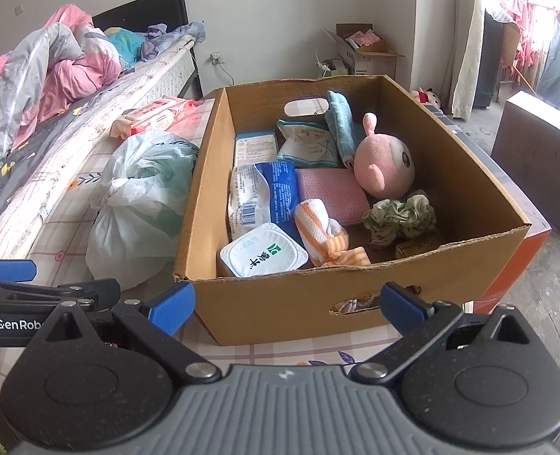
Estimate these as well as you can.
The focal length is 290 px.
- Along the viewing direction, how far away is point (226,105)?
1. 442 millimeters
2. 1046 millimeters
3. 680 millimeters
- 1
- How far back from the lens is point (435,138)?
1. 701 millimeters
2. 66 millimeters
3. 145 millimeters
4. 319 millimeters
- 4
- What's the distance between point (449,207) and point (105,132)?
1. 194 millimeters
2. 391 millimeters
3. 1596 millimeters
4. 790 millimeters
- 4
- Can you tell me whether point (399,60) or point (105,132) is closer to the camera?
1. point (105,132)
2. point (399,60)
- 1
